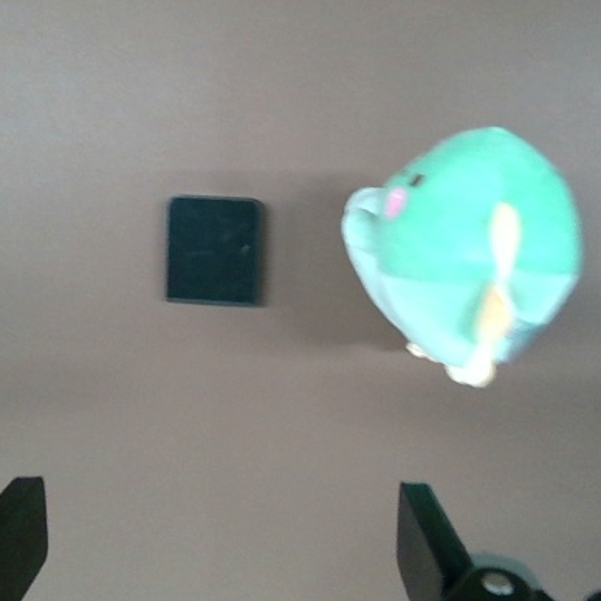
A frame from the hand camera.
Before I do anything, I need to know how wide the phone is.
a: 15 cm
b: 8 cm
b
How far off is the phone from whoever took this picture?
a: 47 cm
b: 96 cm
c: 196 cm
a
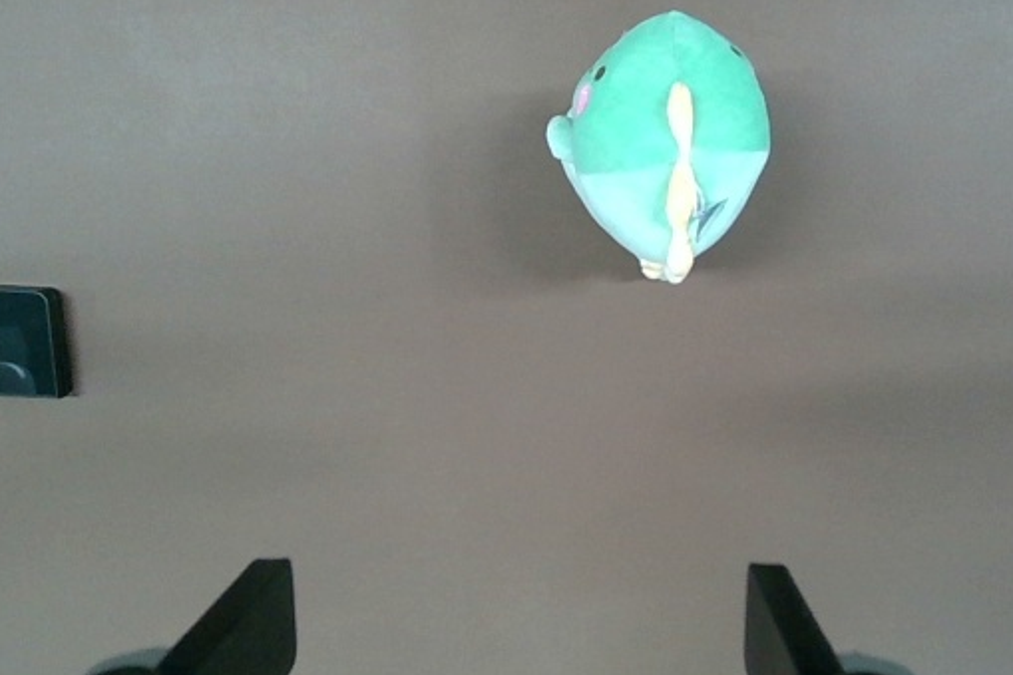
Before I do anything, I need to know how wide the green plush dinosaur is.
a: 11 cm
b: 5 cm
a
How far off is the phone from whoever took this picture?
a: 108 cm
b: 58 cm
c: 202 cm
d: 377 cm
b
